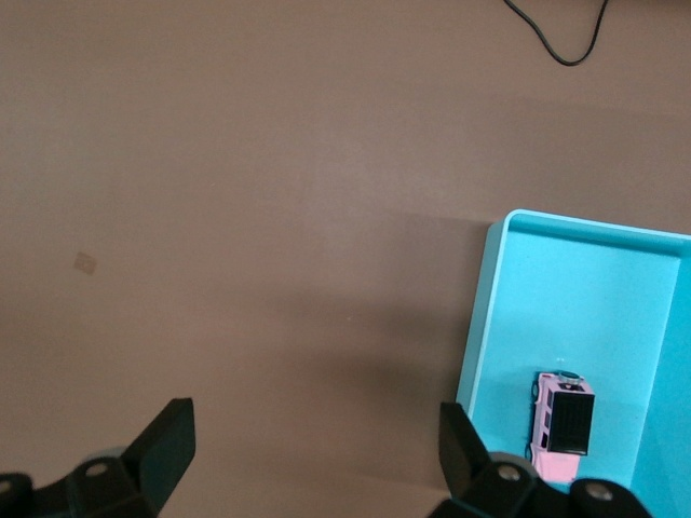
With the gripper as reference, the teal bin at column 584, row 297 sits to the right.
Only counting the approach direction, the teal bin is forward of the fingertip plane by 32.3 cm.
